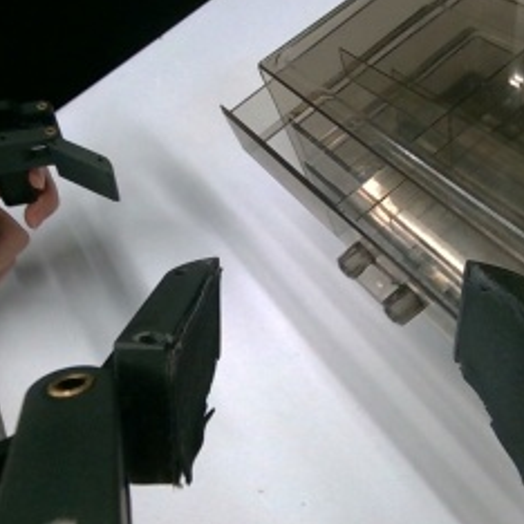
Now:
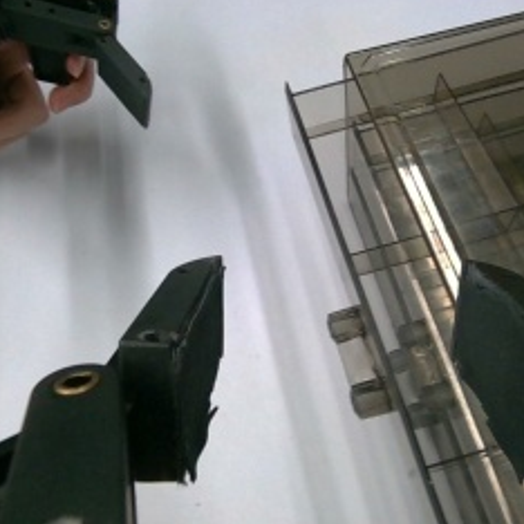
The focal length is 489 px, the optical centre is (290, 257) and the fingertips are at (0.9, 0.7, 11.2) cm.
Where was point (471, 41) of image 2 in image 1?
[352, 12]
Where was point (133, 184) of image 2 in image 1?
[124, 266]
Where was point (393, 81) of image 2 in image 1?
[307, 68]
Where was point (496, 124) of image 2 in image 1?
[408, 74]
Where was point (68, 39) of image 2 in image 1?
[24, 157]
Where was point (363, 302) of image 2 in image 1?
[363, 235]
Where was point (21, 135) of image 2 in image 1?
[10, 266]
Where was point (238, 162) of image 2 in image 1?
[207, 207]
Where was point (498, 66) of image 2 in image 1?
[384, 24]
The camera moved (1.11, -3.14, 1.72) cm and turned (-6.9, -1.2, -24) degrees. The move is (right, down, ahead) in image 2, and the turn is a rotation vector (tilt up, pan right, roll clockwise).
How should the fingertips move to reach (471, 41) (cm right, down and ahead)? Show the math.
Match in image 1: (352, 12)
Lens distortion: small
Corrected for the turn = (352, 12) rotated by (6.9, 1.2, 24) degrees = (481, -13)
Parallax in y = -13 - 41 = -54 px
Pixels from centre = -13 - 257 = -270 px
Depth = (focal length * move down - pixels from centre * move ahead) / parallax = (489 * (-3.14) - (-270) * 1.72) / (-54) = (-1535.46 - (-464.4)) / (-54) = -1071.06 / (-54) = 19.8 cm
Right of the camera = (x - centre x) * depth / focal length = (471 - 290) * 19.8 / 489 = 7.3 cm
Down from the camera = (y - centre y) * depth / focal length = (41 - 257) * 19.8 / 489 = -8.7 cm
Offset = (right, down, depth) - fingertips = (7.3, -8.7, 19.8) - (0.9, 0.7, 11.2) = (6.4, -9.4, 8.6) cm
Would closing now pinch that exact spot? no
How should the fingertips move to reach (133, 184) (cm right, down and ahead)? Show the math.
Match in image 1: (124, 266)
Lens distortion: small
Corrected for the turn = (124, 266) rotated by (6.9, 1.2, 24) degrees = (156, 142)
Parallax in y = 142 - 184 = -42 px
Pixels from centre = 142 - 257 = -115 px
Depth = (focal length * move down - pixels from centre * move ahead) / parallax = (489 * (-3.14) - (-115) * 1.72) / (-42) = (-1535.46 - (-197.8)) / (-42) = -1337.66 / (-42) = 31.8 cm
Right of the camera = (x - centre x) * depth / focal length = (133 - 290) * 31.8 / 489 = -10.2 cm
Down from the camera = (y - centre y) * depth / focal length = (184 - 257) * 31.8 / 489 = -4.7 cm
Offset = (right, down, depth) - fingertips = (-10.2, -4.7, 31.8) - (0.9, 0.7, 11.2) = (-11.1, -5.4, 20.6) cm
Would closing now pinch that exact spot? no
